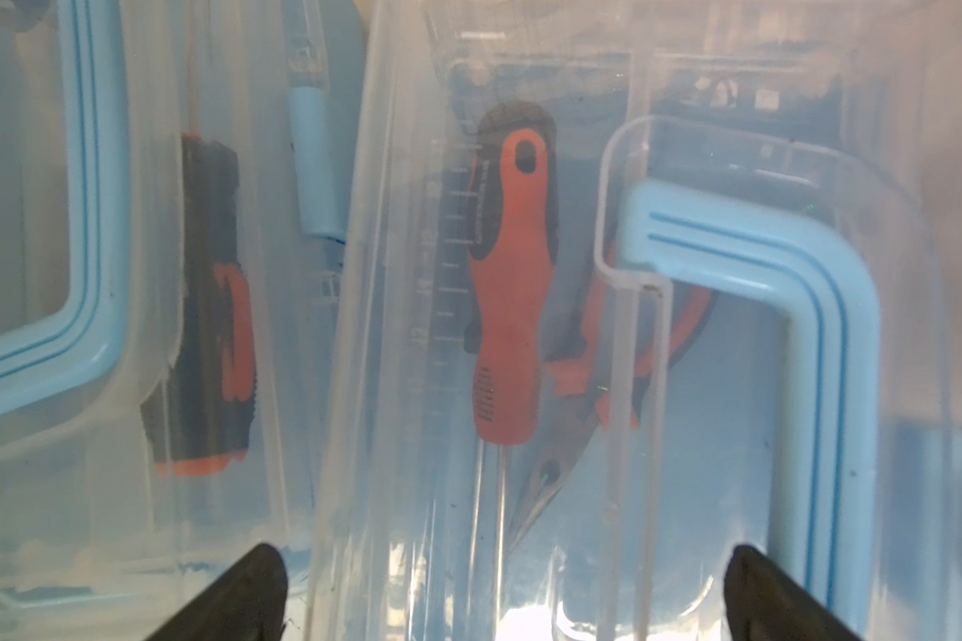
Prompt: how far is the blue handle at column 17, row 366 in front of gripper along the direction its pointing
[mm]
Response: approx. 32 millimetres

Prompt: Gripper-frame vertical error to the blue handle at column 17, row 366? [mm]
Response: 27 millimetres up

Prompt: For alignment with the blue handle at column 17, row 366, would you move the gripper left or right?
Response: left

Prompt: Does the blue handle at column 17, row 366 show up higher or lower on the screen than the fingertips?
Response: higher

